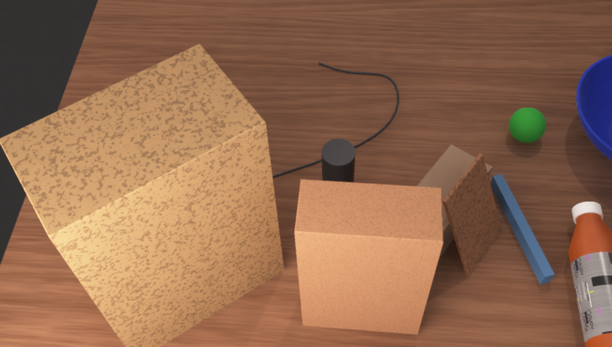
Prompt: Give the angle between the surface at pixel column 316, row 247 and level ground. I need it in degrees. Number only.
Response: 90

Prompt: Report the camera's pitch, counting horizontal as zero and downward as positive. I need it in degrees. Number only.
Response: 55

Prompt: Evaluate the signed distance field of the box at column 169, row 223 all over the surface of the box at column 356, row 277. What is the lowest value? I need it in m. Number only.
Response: 0.028

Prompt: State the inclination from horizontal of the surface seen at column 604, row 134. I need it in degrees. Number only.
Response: 12

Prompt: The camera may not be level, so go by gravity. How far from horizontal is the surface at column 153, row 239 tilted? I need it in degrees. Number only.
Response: 90

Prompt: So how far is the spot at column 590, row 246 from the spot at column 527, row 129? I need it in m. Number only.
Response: 0.168

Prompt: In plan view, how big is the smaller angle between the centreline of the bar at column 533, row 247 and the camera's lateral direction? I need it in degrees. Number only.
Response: 76

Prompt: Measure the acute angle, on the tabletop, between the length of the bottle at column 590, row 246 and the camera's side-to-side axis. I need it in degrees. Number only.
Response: 86

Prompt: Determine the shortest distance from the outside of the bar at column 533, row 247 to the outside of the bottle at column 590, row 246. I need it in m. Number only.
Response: 0.018

